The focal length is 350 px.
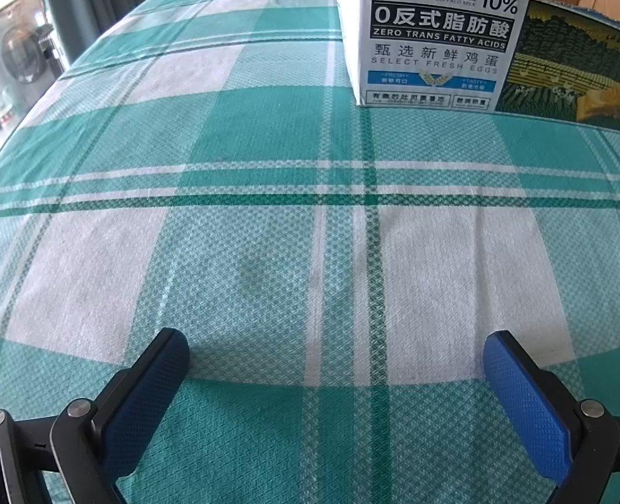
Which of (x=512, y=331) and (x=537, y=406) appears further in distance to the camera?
(x=512, y=331)

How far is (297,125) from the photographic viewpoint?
180mm

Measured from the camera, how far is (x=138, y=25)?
324 millimetres

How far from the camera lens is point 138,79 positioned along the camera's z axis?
0.758ft

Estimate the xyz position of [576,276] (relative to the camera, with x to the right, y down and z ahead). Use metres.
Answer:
(0.115, 0.012, 0.120)

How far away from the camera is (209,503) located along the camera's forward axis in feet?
0.282

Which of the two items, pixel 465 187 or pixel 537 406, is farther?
pixel 465 187

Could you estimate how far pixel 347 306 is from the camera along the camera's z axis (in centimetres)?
12.2

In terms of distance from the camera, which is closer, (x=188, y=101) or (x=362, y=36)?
(x=362, y=36)

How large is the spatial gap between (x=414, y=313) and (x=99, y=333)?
121 mm

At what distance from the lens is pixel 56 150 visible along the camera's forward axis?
0.625 feet

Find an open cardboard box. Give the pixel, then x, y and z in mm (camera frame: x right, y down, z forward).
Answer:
[451,28], at (70, -113, 140)

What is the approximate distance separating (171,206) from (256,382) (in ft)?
0.297

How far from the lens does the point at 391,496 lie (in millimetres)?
85

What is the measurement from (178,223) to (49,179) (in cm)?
11.6

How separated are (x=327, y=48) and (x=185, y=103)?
115 millimetres

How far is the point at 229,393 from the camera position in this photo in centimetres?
10.7

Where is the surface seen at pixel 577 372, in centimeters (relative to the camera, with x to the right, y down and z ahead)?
(9.9, 4.8, 9.8)
